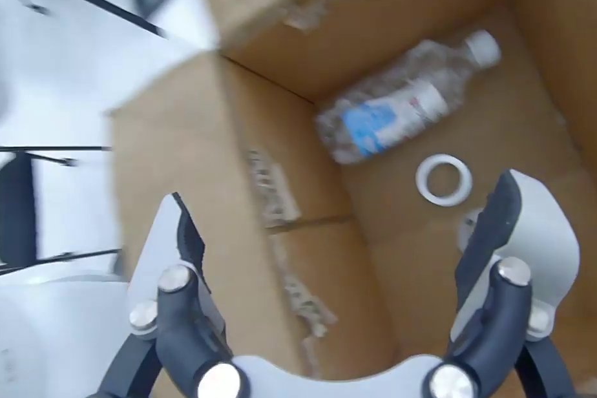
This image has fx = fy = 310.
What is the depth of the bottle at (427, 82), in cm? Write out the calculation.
True size ≈ 18.7 cm
Edges: (327, 147), (494, 39)
Apparent size = sqrt((494 - 327)^2 + (147 - 39)^2) = 199 px
Depth = focal length * true size / apparent size = 310 * 18.7 / 199 = 29.1 cm
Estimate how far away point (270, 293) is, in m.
0.20
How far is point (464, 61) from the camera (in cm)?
28.3
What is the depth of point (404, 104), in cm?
28.3
